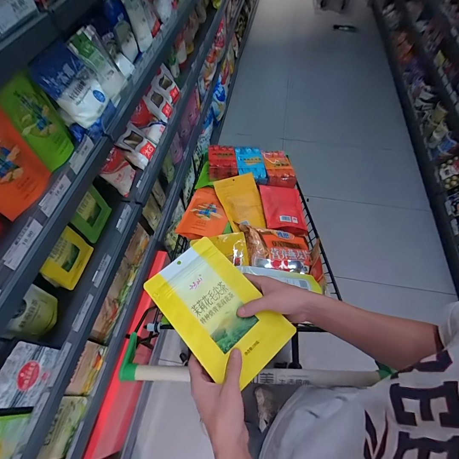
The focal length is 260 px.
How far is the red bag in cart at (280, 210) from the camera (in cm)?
87.1
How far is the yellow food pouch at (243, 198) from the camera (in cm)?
87.6
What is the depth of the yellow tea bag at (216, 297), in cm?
45.2
